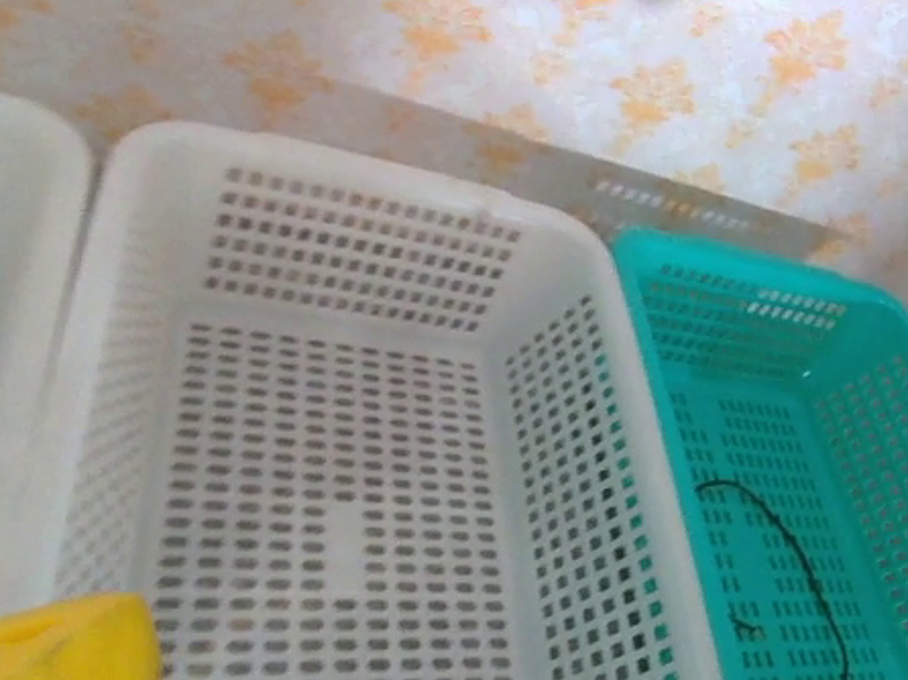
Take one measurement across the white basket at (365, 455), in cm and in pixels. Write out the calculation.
Actual span ≈ 25.6 cm
Edge pixels: (58, 470), (669, 474)
Apparent span = sqrt((669 - 58)^2 + (474 - 470)^2) = 611 px
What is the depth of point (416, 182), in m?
0.432
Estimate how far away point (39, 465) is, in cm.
26.8
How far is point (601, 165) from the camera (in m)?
0.537
